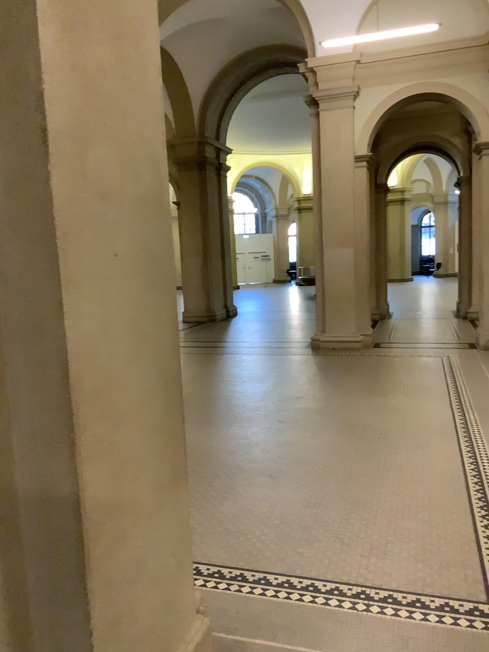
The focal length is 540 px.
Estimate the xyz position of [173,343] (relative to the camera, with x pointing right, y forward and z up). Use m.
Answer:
(-0.25, 1.93, -0.09)

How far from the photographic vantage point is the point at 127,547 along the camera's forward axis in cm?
160

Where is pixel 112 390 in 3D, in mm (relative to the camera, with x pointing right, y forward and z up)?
(-376, 1548, -203)

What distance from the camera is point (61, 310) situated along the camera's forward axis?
4.41ft

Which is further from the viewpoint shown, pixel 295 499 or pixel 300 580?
pixel 295 499

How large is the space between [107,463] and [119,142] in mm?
928

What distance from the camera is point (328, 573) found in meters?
2.74

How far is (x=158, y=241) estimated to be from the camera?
174cm

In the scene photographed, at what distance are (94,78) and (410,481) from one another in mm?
3276

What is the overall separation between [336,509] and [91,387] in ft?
7.88

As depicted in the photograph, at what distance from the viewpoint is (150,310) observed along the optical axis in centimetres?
176

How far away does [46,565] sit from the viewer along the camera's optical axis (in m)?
1.45

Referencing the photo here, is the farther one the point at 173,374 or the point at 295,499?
the point at 295,499

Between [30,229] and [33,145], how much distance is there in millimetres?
202

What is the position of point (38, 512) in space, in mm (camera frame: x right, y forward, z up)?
(-542, 1429, -510)

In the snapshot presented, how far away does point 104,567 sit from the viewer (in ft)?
4.96

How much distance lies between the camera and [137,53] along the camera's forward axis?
166cm

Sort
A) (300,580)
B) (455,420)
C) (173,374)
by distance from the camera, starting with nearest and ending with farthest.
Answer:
(173,374) → (300,580) → (455,420)

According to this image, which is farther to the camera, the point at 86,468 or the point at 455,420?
the point at 455,420

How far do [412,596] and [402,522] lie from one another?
695 mm

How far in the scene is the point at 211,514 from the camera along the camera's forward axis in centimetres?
341

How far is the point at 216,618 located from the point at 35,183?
206 cm

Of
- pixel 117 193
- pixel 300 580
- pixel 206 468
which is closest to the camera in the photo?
pixel 117 193
